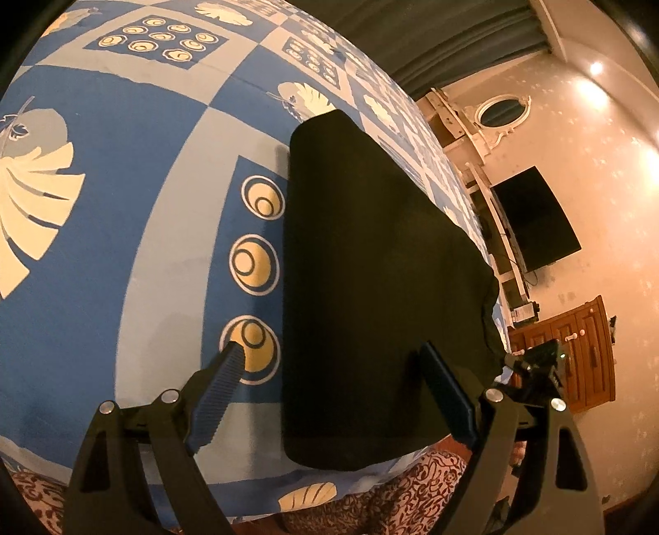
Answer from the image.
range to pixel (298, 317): 123 millimetres
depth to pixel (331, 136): 166 millimetres
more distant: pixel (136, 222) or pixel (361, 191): pixel (361, 191)
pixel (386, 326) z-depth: 128 millimetres
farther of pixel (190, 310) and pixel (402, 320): pixel (402, 320)
